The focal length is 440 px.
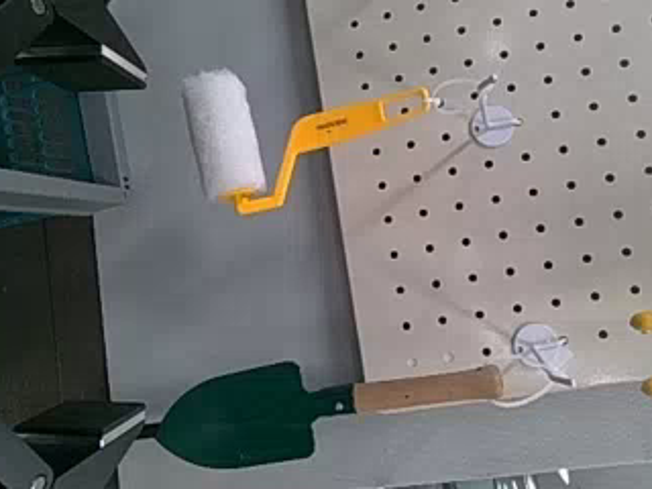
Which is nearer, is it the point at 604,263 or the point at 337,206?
the point at 604,263

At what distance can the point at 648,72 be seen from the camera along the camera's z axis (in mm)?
318

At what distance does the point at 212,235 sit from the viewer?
425mm

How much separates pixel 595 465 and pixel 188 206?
416 mm

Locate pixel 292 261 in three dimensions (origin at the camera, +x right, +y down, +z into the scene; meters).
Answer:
(-0.030, 0.016, 0.404)

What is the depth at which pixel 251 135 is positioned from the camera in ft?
0.931

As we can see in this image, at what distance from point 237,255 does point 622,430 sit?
0.354 m

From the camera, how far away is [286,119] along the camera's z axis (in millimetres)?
416

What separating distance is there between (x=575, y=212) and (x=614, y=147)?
5.8 centimetres

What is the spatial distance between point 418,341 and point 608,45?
0.275 metres

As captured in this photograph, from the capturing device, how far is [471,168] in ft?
1.127

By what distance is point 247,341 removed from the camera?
0.409m

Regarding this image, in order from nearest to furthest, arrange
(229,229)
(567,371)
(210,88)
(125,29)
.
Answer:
(210,88), (567,371), (229,229), (125,29)

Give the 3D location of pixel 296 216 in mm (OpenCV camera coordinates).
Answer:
(-26, -25, 407)

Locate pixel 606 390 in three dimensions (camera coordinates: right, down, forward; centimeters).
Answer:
(22.2, 11.6, 33.0)

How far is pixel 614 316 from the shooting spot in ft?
1.016

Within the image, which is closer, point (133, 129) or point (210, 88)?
point (210, 88)

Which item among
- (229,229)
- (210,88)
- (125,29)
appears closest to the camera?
(210,88)

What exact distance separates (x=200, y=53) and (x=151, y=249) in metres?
0.198

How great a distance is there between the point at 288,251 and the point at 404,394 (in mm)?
186

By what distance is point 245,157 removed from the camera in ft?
0.911

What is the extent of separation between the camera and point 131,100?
457 mm

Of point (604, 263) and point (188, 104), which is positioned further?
point (604, 263)
